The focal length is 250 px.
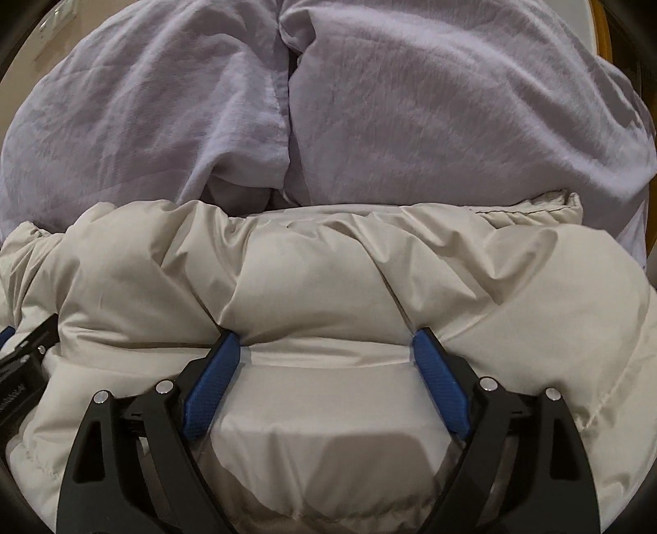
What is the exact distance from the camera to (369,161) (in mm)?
138

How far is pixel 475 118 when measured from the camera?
0.339ft

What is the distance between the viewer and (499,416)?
52 mm

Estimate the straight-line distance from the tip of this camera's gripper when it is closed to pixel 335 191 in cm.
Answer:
9.2

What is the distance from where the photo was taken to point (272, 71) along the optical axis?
147 millimetres

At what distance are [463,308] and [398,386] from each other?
0.045 metres

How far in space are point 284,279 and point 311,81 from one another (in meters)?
0.122

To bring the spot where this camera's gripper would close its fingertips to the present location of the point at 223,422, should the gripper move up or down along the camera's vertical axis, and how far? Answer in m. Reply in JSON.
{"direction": "down", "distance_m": 0.021}

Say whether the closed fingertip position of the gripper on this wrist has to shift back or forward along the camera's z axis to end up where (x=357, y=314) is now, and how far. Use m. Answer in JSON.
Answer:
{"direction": "back", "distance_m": 0.024}

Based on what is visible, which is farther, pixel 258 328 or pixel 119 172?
pixel 119 172

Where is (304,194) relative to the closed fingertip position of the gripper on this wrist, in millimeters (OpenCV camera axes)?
(-18, -89, 48)

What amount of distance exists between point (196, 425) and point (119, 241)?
80 millimetres

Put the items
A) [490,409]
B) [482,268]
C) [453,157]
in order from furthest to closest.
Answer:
1. [453,157]
2. [482,268]
3. [490,409]

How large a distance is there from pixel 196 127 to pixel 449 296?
0.187m

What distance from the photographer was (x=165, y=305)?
0.093 m

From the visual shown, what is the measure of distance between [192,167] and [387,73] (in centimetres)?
13.7

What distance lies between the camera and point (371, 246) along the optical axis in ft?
0.352

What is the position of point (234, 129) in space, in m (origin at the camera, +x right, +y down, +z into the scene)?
(-0.060, -0.088, 0.137)

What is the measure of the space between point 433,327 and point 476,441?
0.065m

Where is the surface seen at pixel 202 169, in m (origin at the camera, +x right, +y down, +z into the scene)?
(-0.083, -0.064, 0.143)

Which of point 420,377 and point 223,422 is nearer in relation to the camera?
point 223,422

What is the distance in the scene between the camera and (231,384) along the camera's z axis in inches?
3.73

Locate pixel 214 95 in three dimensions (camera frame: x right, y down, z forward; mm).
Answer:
(-81, -122, 136)

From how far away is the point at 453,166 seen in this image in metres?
0.123

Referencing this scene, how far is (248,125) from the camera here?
0.140m

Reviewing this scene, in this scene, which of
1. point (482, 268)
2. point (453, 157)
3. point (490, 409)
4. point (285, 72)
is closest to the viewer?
point (490, 409)
